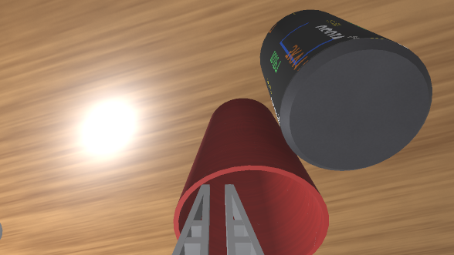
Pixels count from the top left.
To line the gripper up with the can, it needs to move 5.9 cm right.
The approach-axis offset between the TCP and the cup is 8.2 cm.
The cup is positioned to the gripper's right.
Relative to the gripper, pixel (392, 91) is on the right.
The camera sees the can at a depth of 13.2 cm.
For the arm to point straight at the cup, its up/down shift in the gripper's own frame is 7.9 cm down.
